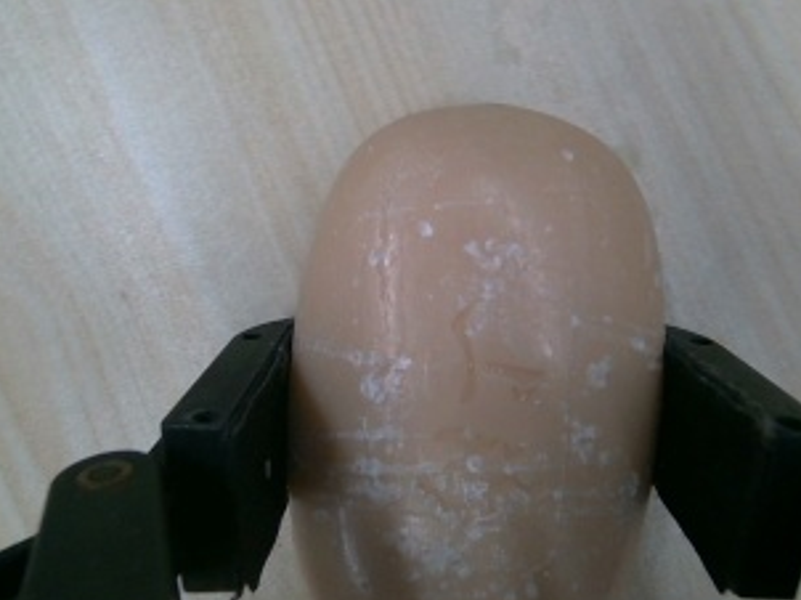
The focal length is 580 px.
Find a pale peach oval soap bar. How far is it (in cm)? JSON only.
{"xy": [478, 335], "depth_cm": 6.9}
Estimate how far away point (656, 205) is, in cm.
10.7
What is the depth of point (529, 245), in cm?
7.0
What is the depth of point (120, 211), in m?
0.106
